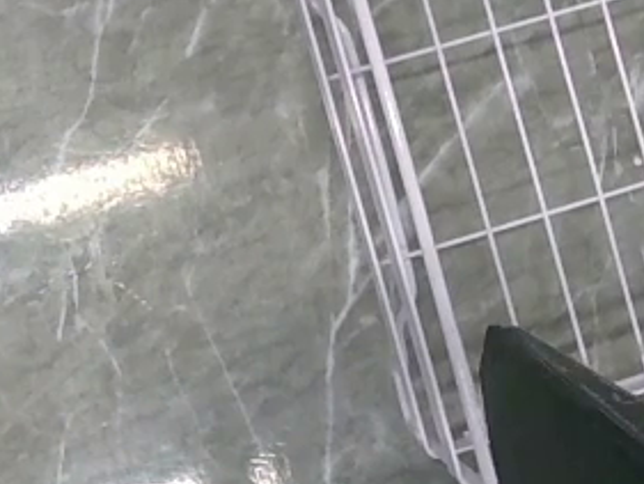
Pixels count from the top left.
Measure the spot at pixel (85, 21) to the spot at pixel (546, 336), straight line. Answer in millimetres.
Answer: 274
In this picture, how far from the camera is the spot at pixel (264, 230)? Answer in millimetres.
Answer: 437
For this image, determine the depth of the spot at pixel (271, 462). Answer in millimetres.
Answer: 438
